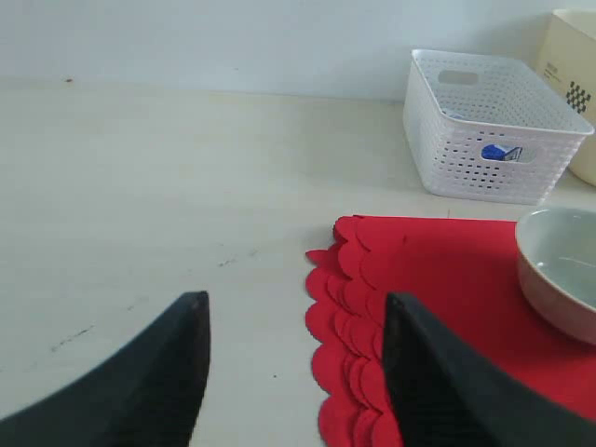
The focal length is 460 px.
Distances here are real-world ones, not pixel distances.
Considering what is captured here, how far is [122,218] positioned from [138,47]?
0.312 meters

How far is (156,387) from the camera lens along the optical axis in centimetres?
7.9

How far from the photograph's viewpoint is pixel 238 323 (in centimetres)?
33.0

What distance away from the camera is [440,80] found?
2.040ft

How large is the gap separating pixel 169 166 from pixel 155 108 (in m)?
0.146

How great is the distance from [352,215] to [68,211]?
0.844ft

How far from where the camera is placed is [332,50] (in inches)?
24.85

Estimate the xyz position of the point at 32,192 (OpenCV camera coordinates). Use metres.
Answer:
(-0.248, -0.010, 0.435)

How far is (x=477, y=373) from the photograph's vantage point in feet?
0.261

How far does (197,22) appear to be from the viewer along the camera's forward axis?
0.606m

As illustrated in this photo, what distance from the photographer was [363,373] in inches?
11.91

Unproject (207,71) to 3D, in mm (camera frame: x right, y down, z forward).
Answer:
(-125, -185, 645)

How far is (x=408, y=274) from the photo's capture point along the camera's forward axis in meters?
0.376

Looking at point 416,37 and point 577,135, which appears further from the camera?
point 416,37

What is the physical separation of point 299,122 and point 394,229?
244mm

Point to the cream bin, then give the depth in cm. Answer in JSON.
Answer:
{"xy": [557, 58], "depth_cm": 52.3}

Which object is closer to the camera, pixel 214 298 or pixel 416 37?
pixel 214 298

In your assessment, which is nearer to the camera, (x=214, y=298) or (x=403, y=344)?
(x=403, y=344)
